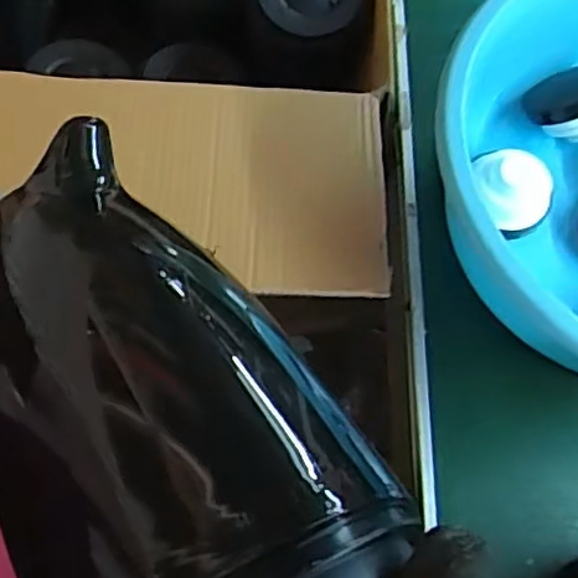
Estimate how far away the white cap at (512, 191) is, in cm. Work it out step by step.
Edges: (512, 148), (512, 232)
Real size ≈ 7.0 cm
Apparent size = 232 − 148 = 84 px
Focal length ≈ 730 px
Distance = focal length × real size / apparent size = 730 × 7.0 / 84 = 60.8 cm
